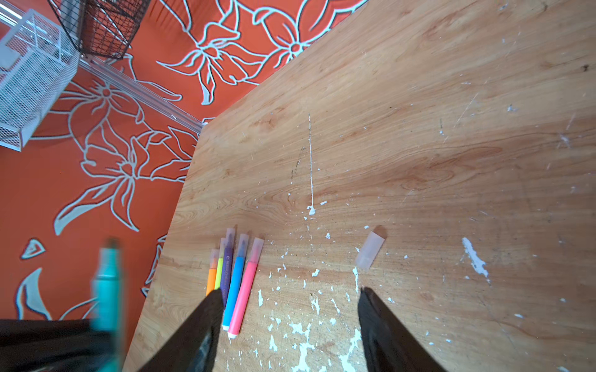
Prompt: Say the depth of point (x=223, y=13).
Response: 18.4 inches.

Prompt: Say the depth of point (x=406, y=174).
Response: 8.8 inches.

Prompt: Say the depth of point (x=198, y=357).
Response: 2.8 inches.

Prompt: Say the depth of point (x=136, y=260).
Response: 24.6 inches.

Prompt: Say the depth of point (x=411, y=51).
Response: 10.9 inches.

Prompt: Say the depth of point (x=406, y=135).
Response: 9.4 inches.

